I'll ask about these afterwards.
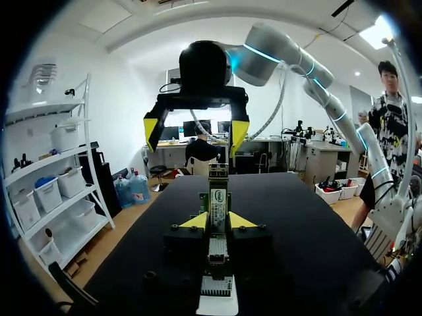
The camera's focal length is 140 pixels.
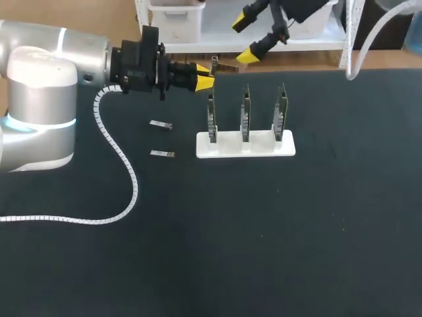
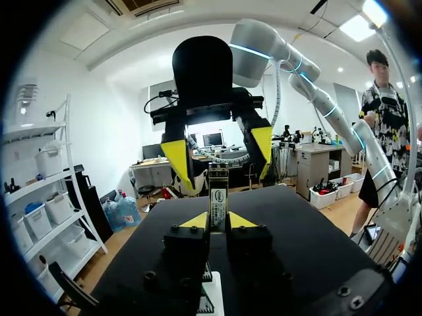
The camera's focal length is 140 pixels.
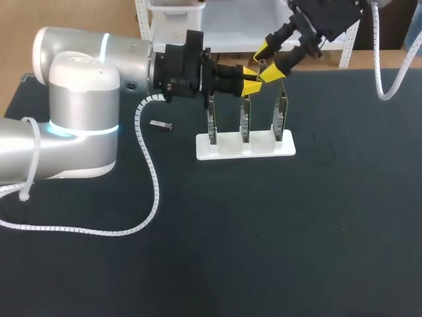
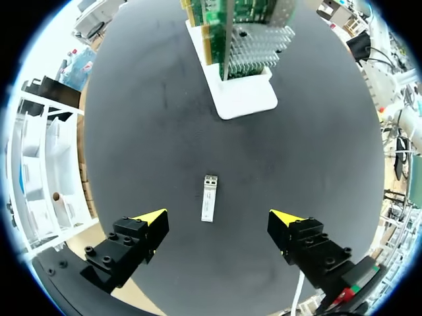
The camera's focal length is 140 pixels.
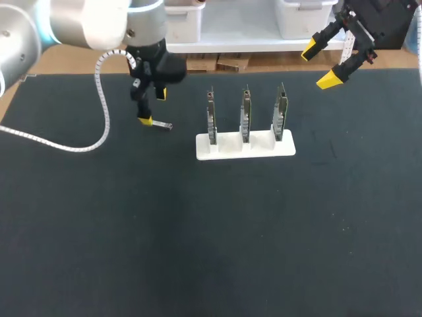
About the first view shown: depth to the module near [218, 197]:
0.4 ft.
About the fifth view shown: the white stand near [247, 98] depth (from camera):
0.5 ft.
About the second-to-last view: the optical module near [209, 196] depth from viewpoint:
0.5 ft.
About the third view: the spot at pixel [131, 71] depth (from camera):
6.6 ft.
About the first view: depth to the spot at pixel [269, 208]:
1.5 ft.
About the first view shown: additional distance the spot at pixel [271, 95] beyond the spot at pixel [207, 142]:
3.1 ft.
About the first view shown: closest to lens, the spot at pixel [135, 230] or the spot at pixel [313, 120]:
The spot at pixel [135, 230].
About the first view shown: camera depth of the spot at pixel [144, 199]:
5.8 ft.
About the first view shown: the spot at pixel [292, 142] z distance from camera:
7.6 ft.
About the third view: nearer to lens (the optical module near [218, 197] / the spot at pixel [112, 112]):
The optical module near [218, 197].
